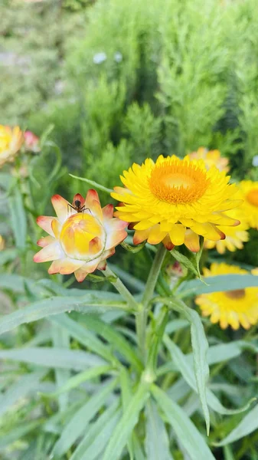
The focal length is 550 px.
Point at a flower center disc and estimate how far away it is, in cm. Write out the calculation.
Location: (177, 182)
Opposite edges: (149, 179), (207, 184)
Apparent size = √((207 − 149)² + (184 − 179)²) = 58 px
Real size ≈ 2.3 cm
Distance from the camera = focal length × real size / apparent size = 550 × 2.3 / 58 = 21.8 cm
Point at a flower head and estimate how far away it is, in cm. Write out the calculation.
Location: (175, 202)
Opposite edges: (112, 196), (236, 205)
Apparent size = √((236 − 112)² + (205 − 196)²) = 124 px
Real size ≈ 4.7 cm
Distance from the camera = focal length × real size / apparent size = 550 × 4.7 / 124 = 20.8 cm
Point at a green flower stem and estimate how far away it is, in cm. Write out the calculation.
Location: (148, 298)
Opposite edges: (143, 361), (161, 244)
Apparent size = √((161 − 143)² + (361 − 244)²) = 118 px
Real size ≈ 5.1 cm
Distance from the camera = focal length × real size / apparent size = 550 × 5.1 / 118 = 23.8 cm
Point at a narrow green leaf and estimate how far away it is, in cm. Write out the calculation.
Location: (197, 351)
Opposite edges: (181, 300), (207, 434)
Apparent size = √((207 − 181)² + (434 − 300)²) = 136 px
Real size ≈ 5.3 cm
Distance from the camera = focal length × real size / apparent size = 550 × 5.3 / 136 = 21.4 cm
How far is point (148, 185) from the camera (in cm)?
21.7
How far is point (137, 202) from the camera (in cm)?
20.9
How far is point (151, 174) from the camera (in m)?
0.218
